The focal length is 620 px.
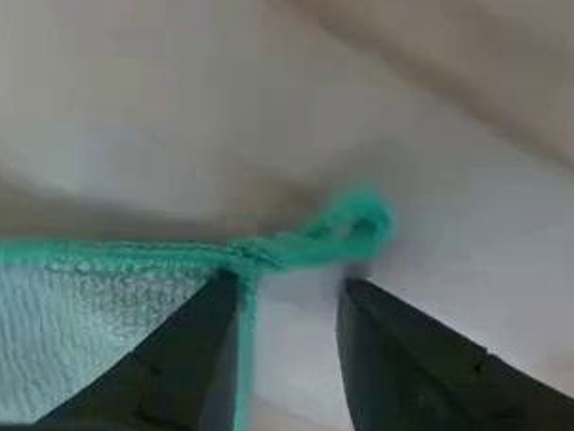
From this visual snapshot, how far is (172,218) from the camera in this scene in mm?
104

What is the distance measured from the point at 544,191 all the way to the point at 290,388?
0.064m

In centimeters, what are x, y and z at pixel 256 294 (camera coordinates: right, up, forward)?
(-0.6, -1.4, 11.0)

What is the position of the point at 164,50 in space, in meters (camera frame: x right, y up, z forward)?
(-0.017, 0.023, 0.085)

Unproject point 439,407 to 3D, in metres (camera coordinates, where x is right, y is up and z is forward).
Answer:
(0.016, -0.020, 0.068)

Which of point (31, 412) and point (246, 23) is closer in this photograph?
point (246, 23)

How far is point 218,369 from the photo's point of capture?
0.074 m

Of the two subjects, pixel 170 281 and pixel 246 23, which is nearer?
pixel 246 23

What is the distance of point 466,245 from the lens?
10.5 cm

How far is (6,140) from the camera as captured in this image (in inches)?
3.76

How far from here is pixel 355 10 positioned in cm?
8.2

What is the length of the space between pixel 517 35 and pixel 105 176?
2.52 inches

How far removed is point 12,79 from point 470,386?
7.4cm

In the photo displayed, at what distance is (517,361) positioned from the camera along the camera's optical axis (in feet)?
0.400

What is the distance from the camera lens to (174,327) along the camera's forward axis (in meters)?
0.082

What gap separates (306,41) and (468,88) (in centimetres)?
2.4

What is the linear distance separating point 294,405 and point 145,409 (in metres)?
0.078

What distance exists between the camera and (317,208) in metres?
0.102

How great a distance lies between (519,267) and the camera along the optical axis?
108mm

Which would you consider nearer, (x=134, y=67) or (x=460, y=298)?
(x=134, y=67)

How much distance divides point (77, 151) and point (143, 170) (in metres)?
0.011
